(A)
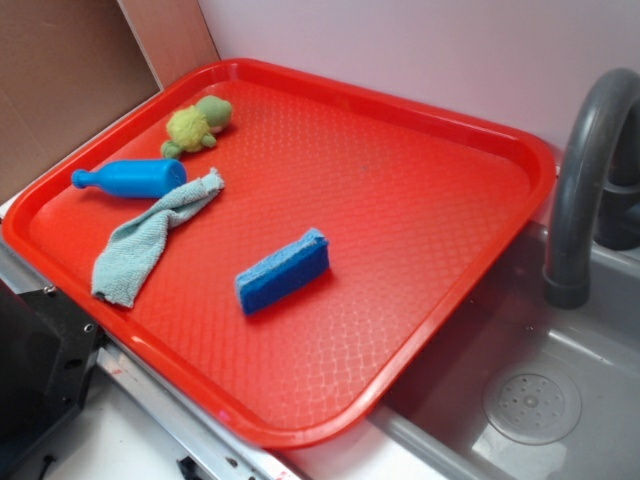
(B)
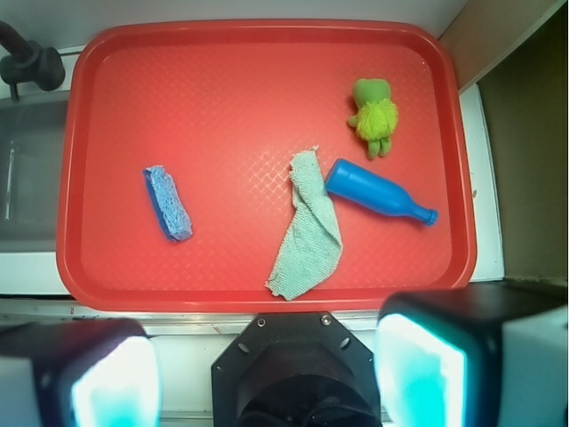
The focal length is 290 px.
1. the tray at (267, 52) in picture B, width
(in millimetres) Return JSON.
{"value_mm": 400}
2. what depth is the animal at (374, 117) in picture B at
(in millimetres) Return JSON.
{"value_mm": 274}
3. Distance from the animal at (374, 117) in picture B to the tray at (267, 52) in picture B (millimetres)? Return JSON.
{"value_mm": 135}
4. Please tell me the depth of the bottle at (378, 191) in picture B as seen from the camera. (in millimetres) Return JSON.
{"value_mm": 266}
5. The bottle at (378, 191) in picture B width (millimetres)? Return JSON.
{"value_mm": 32}
